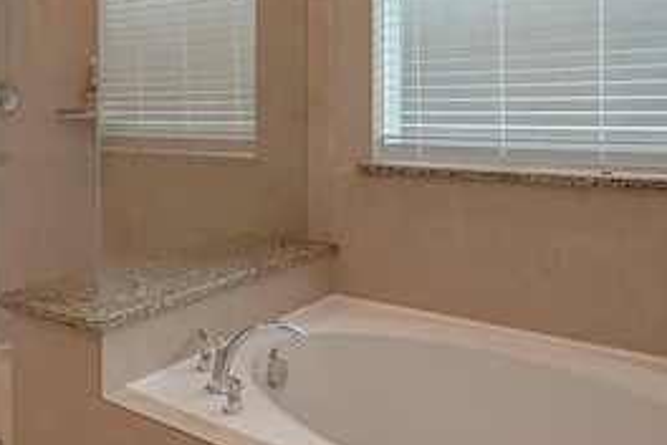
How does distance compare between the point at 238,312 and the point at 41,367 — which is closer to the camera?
the point at 41,367

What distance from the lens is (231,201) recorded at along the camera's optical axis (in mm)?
2035

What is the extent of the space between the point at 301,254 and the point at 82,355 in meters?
0.78

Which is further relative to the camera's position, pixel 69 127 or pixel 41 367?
pixel 69 127

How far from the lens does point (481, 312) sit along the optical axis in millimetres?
1961

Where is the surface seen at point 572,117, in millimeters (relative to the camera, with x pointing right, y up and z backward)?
(626, 294, -1768)

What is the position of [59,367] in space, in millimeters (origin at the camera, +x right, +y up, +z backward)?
(-630, -320, -1474)

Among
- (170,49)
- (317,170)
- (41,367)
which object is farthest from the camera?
(317,170)

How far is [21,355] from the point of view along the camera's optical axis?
154 centimetres

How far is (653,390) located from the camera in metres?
1.60

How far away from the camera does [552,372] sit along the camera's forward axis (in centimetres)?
171

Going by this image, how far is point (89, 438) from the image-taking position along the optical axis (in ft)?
4.76

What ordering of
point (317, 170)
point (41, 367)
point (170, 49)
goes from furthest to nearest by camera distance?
1. point (317, 170)
2. point (170, 49)
3. point (41, 367)

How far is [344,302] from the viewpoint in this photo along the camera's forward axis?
214 cm

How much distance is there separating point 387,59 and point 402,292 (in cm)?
73

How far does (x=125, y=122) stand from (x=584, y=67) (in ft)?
4.01

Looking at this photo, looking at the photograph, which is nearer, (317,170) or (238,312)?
(238,312)

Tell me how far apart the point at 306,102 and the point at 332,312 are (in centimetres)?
69

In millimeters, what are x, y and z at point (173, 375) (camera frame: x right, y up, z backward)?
(-376, -337, -1515)

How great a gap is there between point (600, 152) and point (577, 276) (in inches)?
13.0

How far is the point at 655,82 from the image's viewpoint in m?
1.66

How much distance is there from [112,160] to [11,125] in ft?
1.75

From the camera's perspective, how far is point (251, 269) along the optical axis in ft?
5.99
